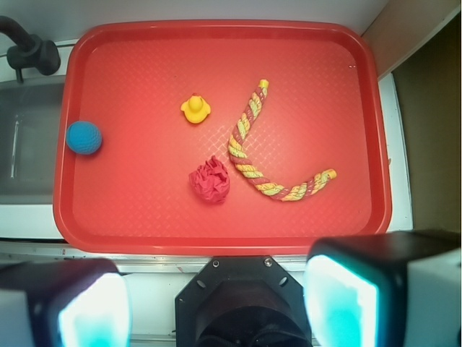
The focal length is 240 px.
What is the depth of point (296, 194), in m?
0.277
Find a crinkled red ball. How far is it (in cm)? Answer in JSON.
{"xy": [210, 181], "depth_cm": 25.8}
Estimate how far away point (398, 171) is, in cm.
29.5
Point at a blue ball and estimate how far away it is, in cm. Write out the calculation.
Position in the image: (84, 137)
Endpoints: (84, 121), (84, 154)
Span in pixels = 154 − 121 = 33 px
Actual span ≈ 3.8 cm
Distance from the camera = focal length × actual span / span in pixels = 240 × 3.8 / 33 = 27.6 cm
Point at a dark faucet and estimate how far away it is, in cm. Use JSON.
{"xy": [29, 50], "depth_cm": 28.2}
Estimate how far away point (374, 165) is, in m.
0.285
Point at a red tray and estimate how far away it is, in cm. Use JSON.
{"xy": [216, 238], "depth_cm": 28.0}
